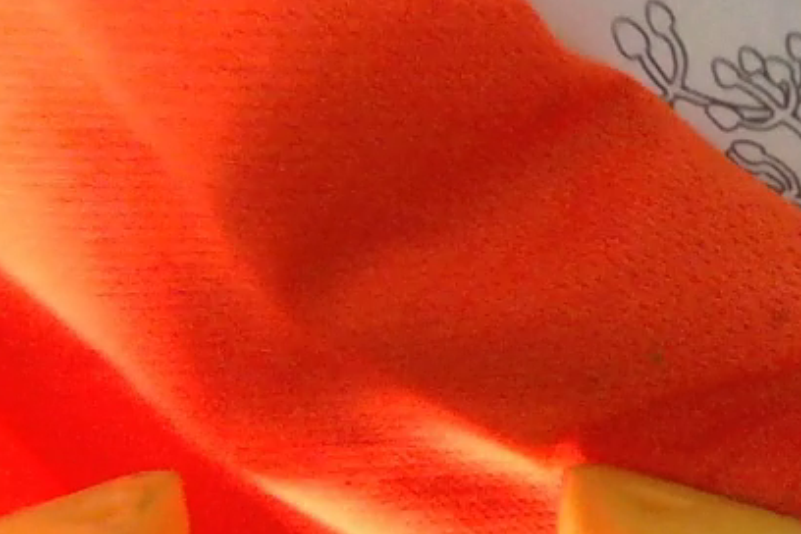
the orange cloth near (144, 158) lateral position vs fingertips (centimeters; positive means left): 3.0
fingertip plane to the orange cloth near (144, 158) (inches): 1.0
